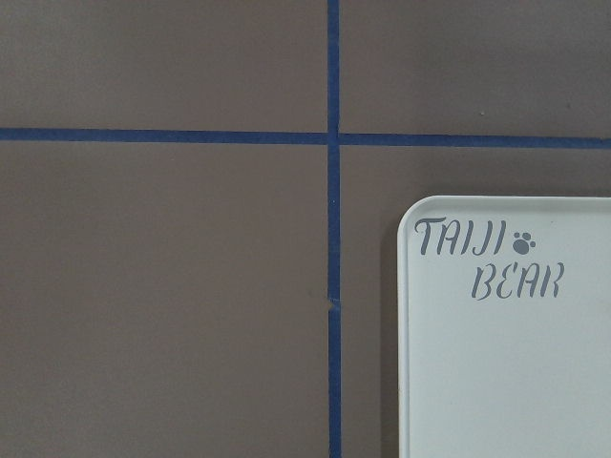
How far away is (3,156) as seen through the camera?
1.140 ft

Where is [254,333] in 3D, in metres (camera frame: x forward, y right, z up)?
(0.356, -0.041, -0.082)

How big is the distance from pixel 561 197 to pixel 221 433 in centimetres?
33.8

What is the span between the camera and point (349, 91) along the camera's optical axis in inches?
14.53

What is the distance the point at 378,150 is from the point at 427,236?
0.082 m

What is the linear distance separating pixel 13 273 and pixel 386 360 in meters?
0.302

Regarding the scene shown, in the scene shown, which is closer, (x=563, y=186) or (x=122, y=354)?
(x=122, y=354)

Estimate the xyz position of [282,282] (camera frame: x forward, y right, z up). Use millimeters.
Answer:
(359, -19, -42)

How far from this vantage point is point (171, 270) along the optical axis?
1.160 feet

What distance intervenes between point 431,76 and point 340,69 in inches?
3.07

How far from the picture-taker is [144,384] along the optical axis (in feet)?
1.144

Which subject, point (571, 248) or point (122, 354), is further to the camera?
point (571, 248)

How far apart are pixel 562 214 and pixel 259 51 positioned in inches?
11.39

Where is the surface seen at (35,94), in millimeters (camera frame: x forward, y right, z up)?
(351, -214, 108)

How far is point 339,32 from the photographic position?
1.215ft

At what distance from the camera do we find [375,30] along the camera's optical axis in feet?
1.223

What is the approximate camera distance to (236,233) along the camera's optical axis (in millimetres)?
358

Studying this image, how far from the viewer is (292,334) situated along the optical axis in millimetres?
358

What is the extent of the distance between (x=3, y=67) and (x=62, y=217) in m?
0.128

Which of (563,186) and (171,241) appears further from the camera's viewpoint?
(563,186)

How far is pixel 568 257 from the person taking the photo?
37.5 centimetres
